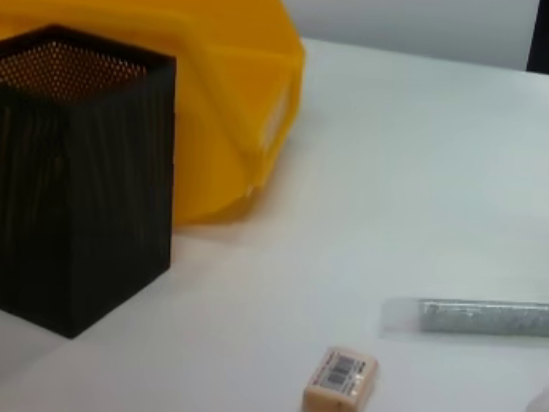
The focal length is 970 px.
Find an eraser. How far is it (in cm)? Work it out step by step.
Position in the image: (339, 388)
Edge pixels: (312, 376), (369, 396)
Size in pixels = √((369 − 312)² + (396 − 376)²) = 60 px
Real size ≈ 2.4 cm
Distance = focal length × real size ÷ size in pixels = 970 × 2.4 ÷ 60 = 38.8 cm
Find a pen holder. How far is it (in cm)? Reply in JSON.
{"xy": [56, 115], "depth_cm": 37.5}
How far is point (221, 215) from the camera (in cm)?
52.2
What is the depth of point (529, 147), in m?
0.645
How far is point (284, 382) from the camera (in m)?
0.400
